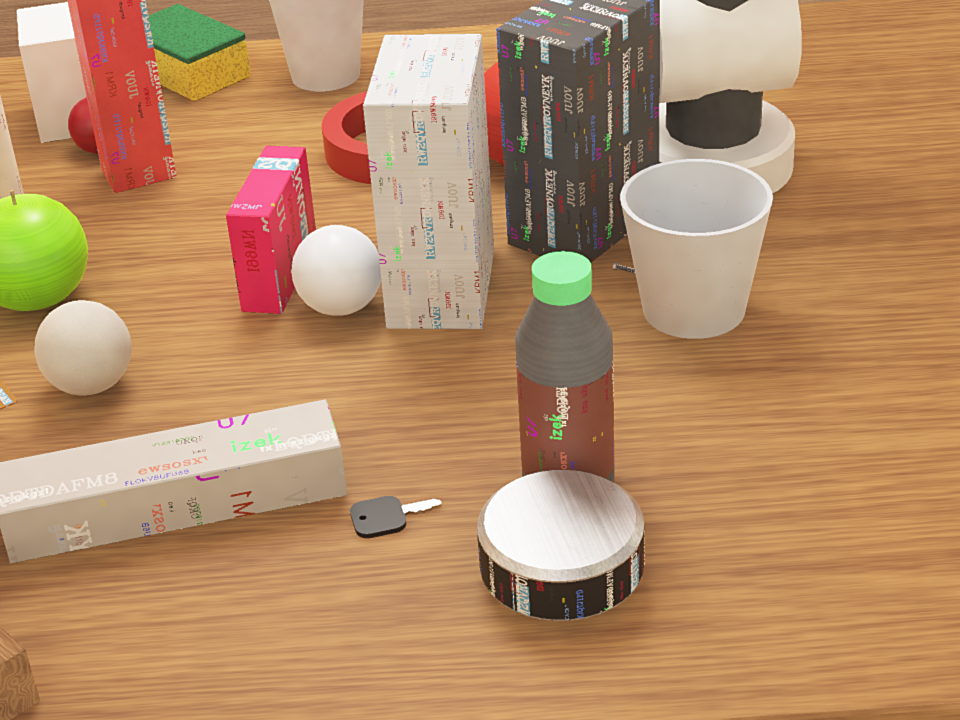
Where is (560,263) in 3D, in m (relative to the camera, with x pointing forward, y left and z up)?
(0.890, -0.041, 0.049)

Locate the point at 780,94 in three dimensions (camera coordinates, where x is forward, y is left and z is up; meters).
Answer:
(1.326, -0.227, 0.200)

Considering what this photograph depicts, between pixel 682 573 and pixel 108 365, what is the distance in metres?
0.36

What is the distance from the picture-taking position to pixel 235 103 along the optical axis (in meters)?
1.36

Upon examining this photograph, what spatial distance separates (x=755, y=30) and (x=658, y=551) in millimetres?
391

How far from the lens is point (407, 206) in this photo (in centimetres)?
104.6

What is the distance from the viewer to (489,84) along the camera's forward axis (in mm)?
1216

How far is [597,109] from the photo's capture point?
1.09 metres

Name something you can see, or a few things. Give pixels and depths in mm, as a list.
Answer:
- bottle (565, 372): 894 mm
- ball (336, 270): 1078 mm

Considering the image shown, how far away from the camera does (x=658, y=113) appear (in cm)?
115.4

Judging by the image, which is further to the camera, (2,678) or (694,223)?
(694,223)

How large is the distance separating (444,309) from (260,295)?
0.12 m

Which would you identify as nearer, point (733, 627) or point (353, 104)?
point (733, 627)

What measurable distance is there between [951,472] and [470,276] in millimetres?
308

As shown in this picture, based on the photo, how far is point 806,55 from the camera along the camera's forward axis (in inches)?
54.21

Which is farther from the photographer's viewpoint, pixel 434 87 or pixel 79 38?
pixel 79 38

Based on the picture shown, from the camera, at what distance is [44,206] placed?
3.650 feet

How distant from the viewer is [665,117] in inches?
48.55
